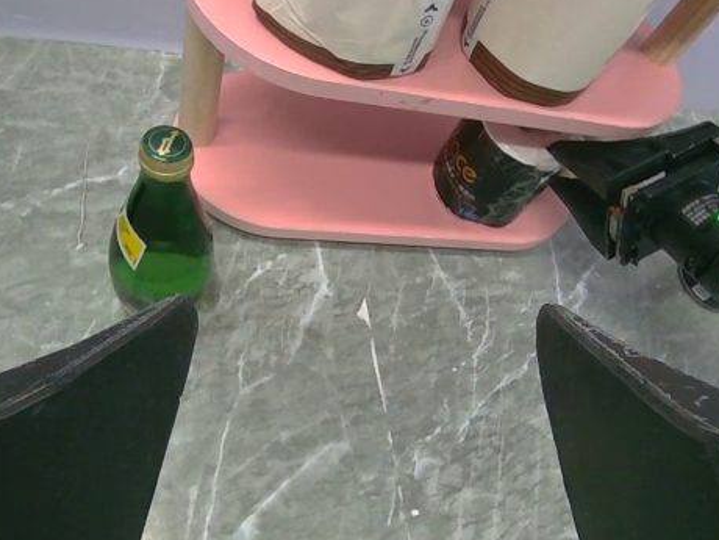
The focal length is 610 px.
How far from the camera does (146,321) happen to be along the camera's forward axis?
5.02 inches

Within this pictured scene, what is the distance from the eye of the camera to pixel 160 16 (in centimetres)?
57.7

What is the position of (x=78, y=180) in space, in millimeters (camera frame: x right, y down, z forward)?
(-230, -73, 508)

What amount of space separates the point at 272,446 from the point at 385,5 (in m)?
0.308

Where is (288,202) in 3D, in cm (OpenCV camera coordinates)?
(-6.0, -5.7, 52.1)

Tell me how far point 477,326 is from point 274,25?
1.025ft

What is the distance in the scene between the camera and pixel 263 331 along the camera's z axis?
49.0 cm

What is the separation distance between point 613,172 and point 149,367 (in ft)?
1.290

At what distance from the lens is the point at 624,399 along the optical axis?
0.093 meters

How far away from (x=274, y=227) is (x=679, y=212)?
0.309m

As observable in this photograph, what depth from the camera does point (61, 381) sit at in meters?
0.096

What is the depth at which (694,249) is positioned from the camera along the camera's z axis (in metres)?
0.410

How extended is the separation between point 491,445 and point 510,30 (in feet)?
1.043

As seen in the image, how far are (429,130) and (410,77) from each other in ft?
0.724

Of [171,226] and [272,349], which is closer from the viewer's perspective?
[171,226]

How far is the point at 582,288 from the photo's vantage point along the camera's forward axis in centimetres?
60.6

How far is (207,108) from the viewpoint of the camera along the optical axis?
1.594 feet

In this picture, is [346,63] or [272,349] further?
[272,349]

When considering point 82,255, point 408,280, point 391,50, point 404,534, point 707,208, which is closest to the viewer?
point 391,50

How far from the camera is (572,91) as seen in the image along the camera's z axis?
16.31 inches

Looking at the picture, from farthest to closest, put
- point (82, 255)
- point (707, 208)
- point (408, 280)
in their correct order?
point (408, 280), point (82, 255), point (707, 208)

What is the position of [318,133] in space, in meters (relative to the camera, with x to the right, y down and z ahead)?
(-0.038, -0.126, 0.566)

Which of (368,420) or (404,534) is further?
(368,420)
